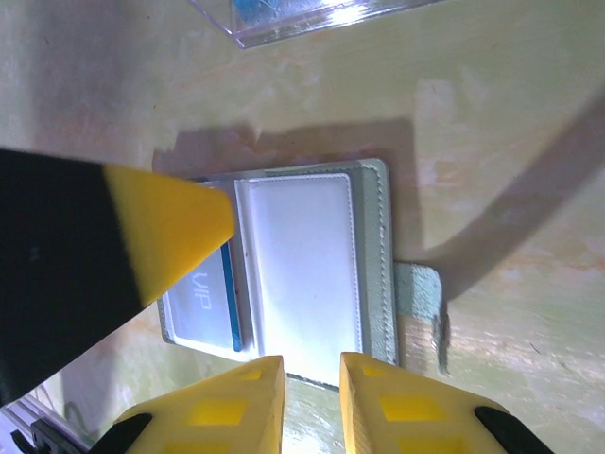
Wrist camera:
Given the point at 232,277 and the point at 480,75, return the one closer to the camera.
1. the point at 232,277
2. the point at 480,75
2
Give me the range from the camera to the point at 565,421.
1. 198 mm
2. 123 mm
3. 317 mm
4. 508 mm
2
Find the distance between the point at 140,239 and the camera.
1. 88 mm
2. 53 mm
1
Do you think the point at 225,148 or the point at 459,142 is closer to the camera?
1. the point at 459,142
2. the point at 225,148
1
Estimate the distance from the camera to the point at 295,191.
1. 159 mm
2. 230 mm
1
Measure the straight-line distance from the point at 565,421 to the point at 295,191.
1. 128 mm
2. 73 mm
1
